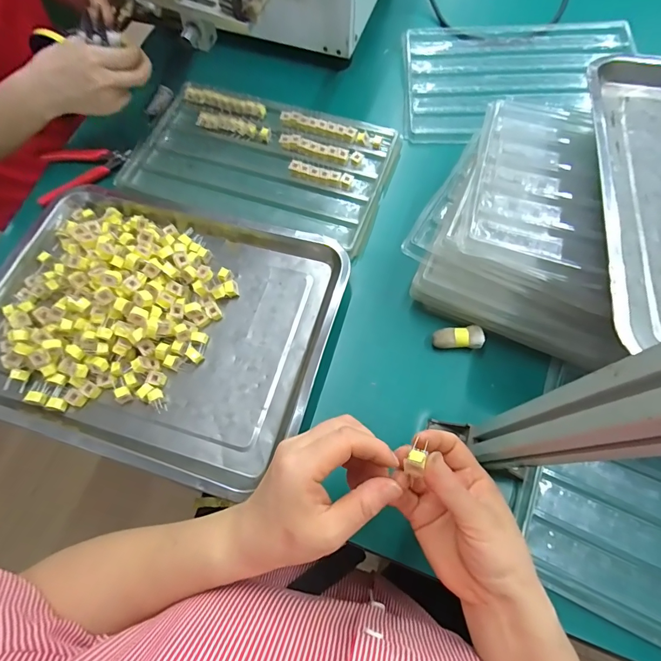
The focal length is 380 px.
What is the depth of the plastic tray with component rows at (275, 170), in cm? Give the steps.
Endpoints: (155, 125), (381, 198)
Physical size ≈ 31.1 cm
Apparent size = √((381 − 155)² + (198 − 125)²) = 237 px
Depth = focal length × physical size / apparent size = 380 × 31.1 / 237 = 49.9 cm
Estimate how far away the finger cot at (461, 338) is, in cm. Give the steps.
Endpoints: (431, 337), (485, 337)
Physical size ≈ 5.6 cm
Apparent size = 485 − 431 = 54 px
Depth = focal length × physical size / apparent size = 380 × 5.6 / 54 = 39.4 cm
